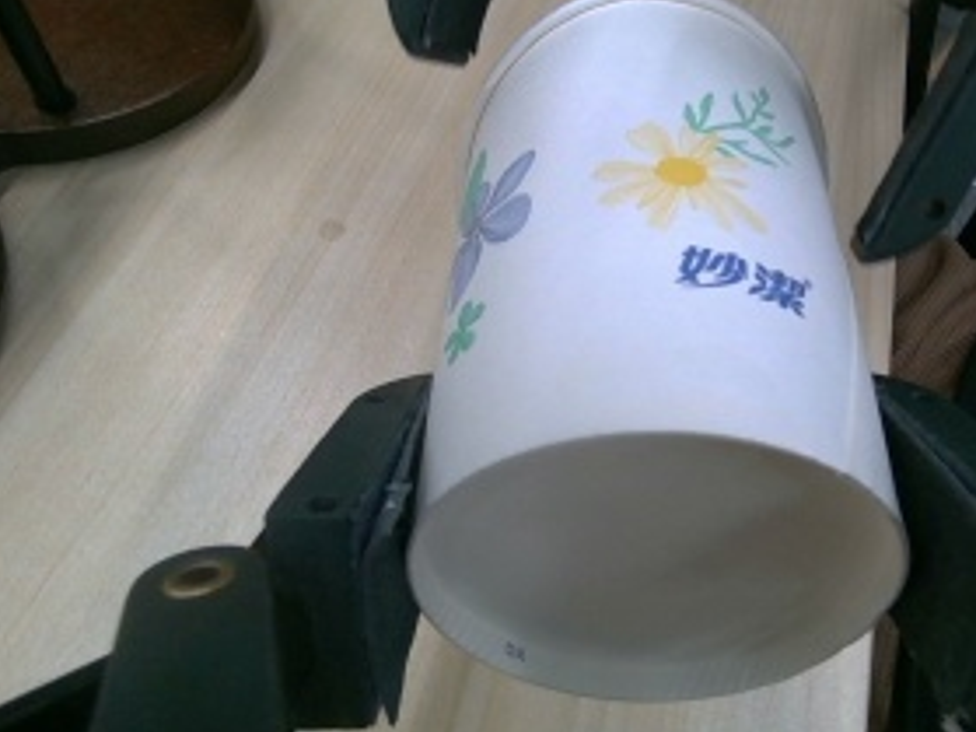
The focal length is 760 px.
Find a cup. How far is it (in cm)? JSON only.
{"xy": [652, 362], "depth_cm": 6.4}
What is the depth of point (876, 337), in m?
0.21
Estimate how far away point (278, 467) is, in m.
0.16
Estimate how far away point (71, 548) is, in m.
0.14
